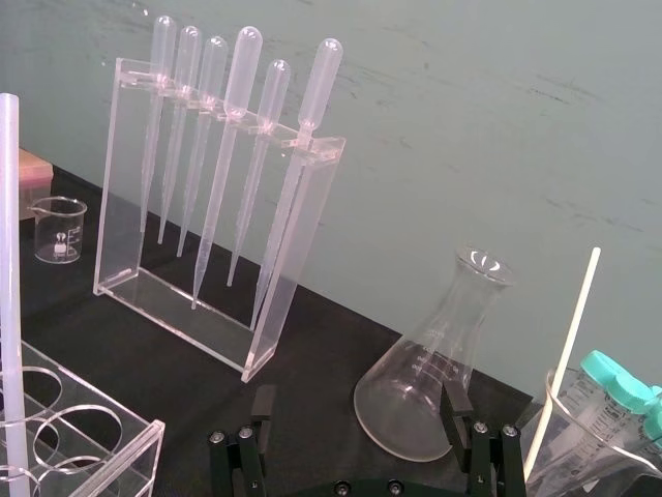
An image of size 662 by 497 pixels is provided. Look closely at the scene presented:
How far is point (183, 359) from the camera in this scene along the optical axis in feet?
1.008

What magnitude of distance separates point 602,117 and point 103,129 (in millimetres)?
856

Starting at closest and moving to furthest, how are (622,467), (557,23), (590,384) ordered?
(622,467), (590,384), (557,23)

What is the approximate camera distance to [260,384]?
0.311m

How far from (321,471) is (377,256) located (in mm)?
456

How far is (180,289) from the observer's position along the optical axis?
0.370 meters

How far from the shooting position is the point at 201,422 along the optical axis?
26.6 cm

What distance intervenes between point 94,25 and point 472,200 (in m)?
0.737

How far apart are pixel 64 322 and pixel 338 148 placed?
0.790 feet

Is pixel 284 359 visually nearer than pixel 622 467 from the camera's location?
No

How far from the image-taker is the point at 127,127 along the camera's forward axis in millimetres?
286

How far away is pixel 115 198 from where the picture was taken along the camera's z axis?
0.308 metres

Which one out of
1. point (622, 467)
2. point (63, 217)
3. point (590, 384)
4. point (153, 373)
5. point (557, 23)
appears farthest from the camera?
point (557, 23)

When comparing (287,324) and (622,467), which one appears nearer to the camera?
(622,467)

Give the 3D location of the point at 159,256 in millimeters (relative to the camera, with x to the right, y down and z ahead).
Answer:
(-182, 1, 422)

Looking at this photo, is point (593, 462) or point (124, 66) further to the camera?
point (124, 66)

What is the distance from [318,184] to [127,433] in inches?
6.75

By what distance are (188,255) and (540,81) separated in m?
0.502

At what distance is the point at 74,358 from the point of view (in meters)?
0.279

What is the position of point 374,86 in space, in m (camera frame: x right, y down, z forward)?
(0.060, -0.255, 0.613)

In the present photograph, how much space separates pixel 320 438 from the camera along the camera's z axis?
28.6 cm

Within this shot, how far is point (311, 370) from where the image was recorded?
343 millimetres

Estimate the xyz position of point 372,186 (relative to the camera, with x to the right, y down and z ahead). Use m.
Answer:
(0.061, -0.110, 0.659)
